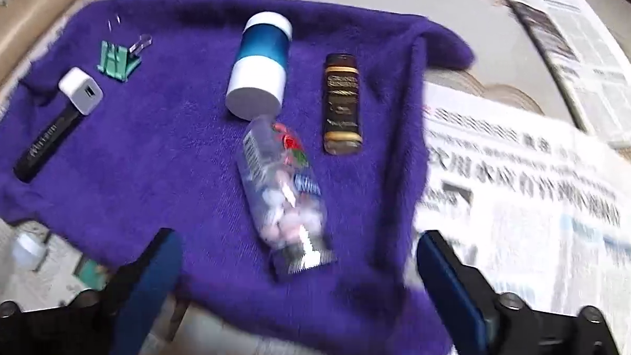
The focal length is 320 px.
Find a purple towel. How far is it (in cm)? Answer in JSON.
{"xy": [148, 162], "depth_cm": 20.3}
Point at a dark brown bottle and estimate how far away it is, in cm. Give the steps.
Location: (340, 129)
Opposite edges: (324, 104), (358, 104)
Apparent size = 358 - 324 = 34 px
Actual size ≈ 2.2 cm
Distance = focal length × actual size / apparent size = 320 × 2.2 / 34 = 20.7 cm
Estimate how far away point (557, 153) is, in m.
0.185
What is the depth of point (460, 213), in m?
0.179
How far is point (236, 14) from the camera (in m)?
0.247
